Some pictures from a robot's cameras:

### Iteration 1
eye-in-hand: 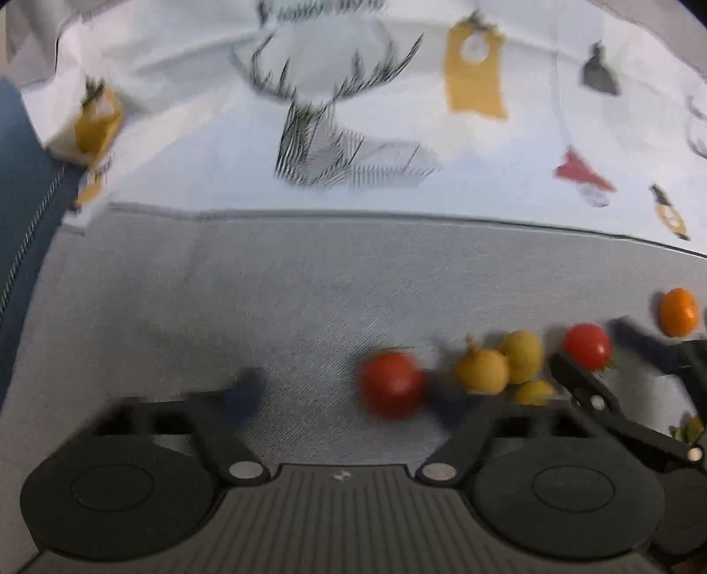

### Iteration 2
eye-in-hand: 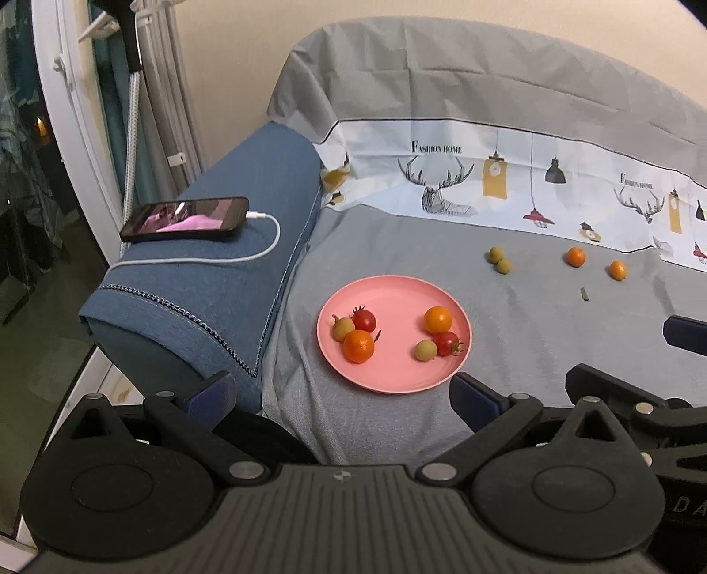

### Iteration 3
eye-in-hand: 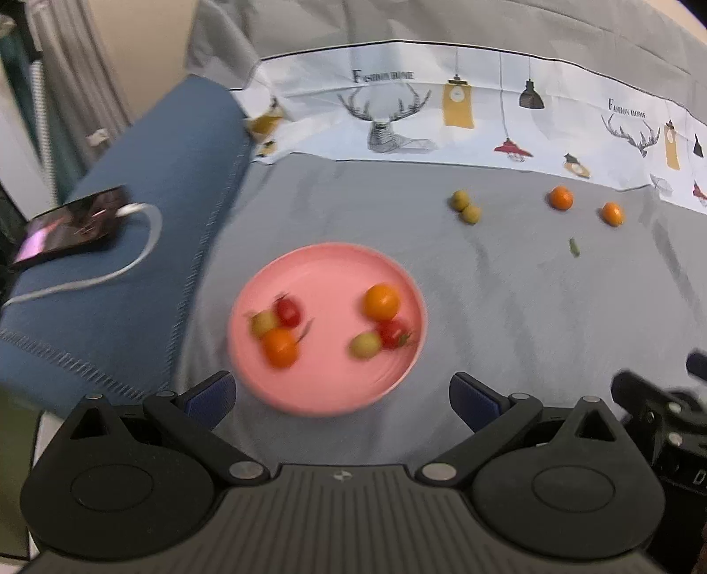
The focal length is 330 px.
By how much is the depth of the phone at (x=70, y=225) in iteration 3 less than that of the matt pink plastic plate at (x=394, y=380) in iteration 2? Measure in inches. 5.6
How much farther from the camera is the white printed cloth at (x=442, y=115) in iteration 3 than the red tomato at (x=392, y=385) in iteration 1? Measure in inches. 16.5
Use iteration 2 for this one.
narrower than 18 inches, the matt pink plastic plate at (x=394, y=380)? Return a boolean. true
